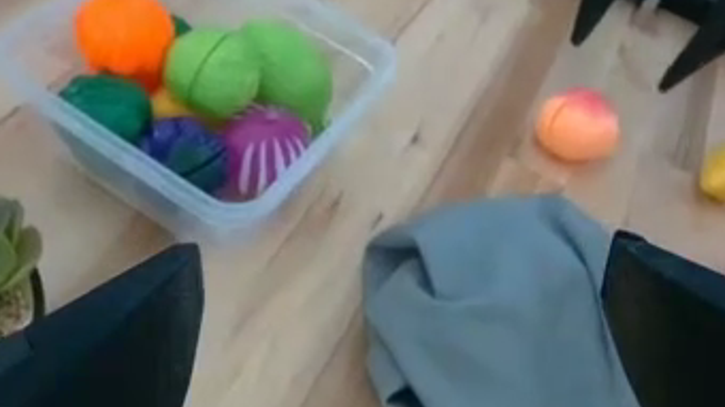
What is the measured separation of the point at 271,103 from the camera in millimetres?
394

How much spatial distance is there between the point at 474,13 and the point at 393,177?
0.209 metres

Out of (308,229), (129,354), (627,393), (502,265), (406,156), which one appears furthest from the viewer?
(406,156)

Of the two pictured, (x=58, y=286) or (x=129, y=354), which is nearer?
(x=129, y=354)

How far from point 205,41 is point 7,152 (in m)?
0.128

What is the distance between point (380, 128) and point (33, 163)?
0.214m

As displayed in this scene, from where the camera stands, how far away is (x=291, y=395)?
33.4cm

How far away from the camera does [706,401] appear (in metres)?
0.084

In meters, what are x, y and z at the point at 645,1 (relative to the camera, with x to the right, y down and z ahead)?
(0.265, -0.191, 0.645)

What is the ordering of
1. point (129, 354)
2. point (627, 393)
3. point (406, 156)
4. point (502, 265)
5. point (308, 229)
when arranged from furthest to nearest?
1. point (406, 156)
2. point (308, 229)
3. point (502, 265)
4. point (627, 393)
5. point (129, 354)

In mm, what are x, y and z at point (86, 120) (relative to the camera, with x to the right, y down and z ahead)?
(-128, -39, 313)

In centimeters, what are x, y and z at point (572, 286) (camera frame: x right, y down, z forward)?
(10.5, 4.1, 35.4)

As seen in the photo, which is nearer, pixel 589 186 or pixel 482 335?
pixel 482 335

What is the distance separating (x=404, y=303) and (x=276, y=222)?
0.096 metres

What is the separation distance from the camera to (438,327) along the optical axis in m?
0.325

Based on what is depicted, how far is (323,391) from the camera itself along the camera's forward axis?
0.339m

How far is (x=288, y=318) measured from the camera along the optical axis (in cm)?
35.7

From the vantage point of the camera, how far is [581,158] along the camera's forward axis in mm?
473

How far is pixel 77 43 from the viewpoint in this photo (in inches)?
14.26

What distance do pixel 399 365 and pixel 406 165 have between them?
0.514 feet

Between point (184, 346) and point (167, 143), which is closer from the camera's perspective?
point (184, 346)

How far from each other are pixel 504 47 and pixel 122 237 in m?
0.339

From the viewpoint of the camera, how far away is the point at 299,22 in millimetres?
419
